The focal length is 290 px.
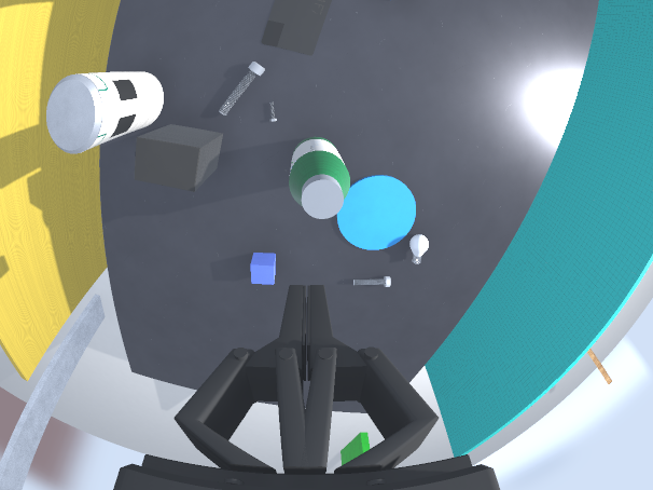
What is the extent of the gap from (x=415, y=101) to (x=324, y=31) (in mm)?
120

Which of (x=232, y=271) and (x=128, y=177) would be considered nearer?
(x=128, y=177)

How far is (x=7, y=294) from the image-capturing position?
299 millimetres

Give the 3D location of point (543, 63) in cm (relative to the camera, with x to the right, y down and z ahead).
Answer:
(27.9, -23.5, 25.2)

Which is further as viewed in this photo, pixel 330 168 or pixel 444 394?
pixel 444 394

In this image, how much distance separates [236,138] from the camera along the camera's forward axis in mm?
291

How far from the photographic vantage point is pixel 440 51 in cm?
25.4

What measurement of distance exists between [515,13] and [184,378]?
79.9cm

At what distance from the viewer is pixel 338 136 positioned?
0.983 feet

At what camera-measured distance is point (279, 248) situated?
1.195ft

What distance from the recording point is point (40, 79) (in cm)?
27.4

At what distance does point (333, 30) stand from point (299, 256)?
268 mm

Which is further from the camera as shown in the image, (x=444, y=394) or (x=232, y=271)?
(x=444, y=394)

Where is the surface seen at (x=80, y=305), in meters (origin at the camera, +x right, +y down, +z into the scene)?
(-1.615, 0.380, 1.413)

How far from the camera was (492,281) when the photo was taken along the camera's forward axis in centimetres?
63.8

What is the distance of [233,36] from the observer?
9.22 inches

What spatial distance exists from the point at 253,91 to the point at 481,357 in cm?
70.2
